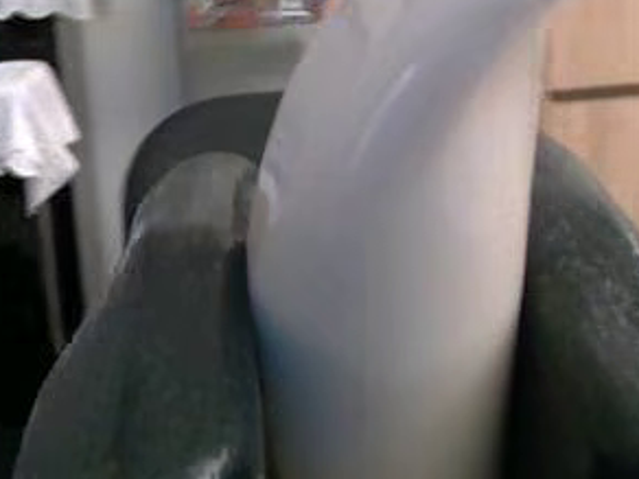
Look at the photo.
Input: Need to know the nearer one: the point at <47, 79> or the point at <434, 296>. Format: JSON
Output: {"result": "point at <434, 296>"}
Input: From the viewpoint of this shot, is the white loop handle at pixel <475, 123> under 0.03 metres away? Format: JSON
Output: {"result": false}
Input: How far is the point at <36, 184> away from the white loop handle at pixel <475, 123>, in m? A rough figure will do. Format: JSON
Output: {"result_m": 1.08}
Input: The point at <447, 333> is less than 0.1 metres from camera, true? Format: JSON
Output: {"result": true}
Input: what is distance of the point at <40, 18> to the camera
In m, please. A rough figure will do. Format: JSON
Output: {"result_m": 1.25}
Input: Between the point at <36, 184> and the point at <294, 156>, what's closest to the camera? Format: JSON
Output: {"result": "point at <294, 156>"}
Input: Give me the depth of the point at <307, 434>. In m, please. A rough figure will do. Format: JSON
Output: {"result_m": 0.07}
